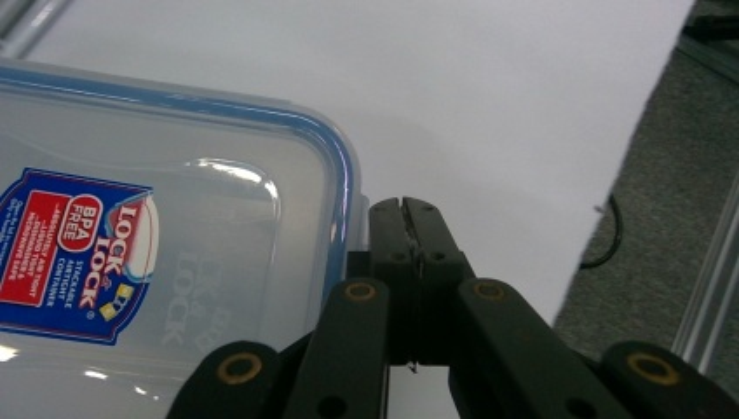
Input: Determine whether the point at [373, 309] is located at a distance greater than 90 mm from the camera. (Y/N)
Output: N
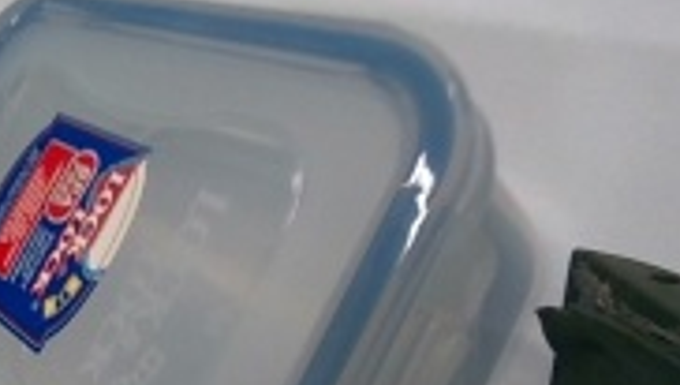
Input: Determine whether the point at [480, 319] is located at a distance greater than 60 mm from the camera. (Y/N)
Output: Y
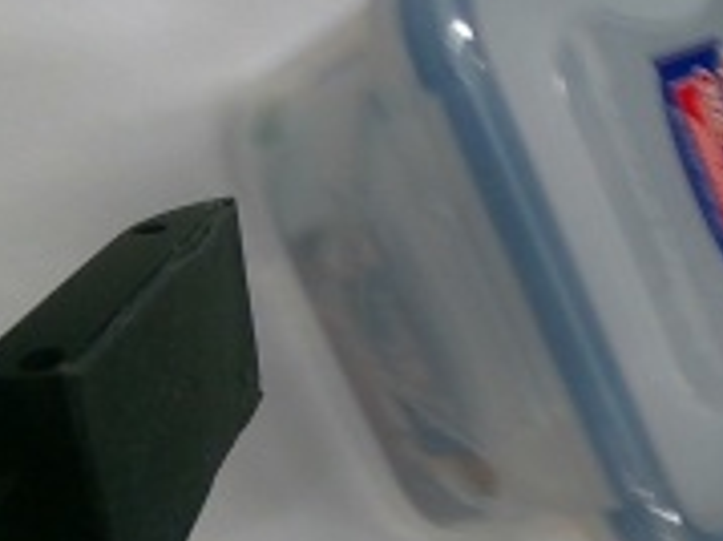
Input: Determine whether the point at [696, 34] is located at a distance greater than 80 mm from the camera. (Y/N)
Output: Y
